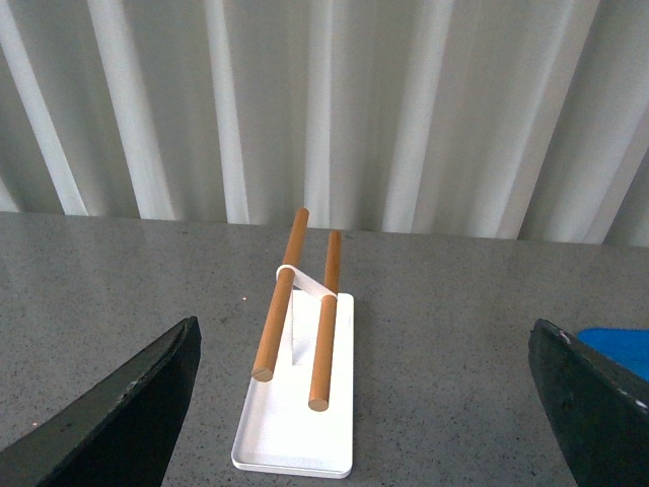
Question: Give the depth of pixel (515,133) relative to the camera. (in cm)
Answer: Around 61.2 centimeters.

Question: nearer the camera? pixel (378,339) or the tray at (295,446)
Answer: The tray at (295,446).

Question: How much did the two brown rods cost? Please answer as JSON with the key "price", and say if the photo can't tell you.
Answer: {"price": "can't tell from the photo"}

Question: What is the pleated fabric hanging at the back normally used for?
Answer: A curtain like that is normally used to block light or screen off a space.

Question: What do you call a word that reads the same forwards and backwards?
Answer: A palindrome

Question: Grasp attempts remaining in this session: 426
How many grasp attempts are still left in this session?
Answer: There are 426 grasp attempts left in this session.

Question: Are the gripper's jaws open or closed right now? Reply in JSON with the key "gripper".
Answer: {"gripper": "open"}

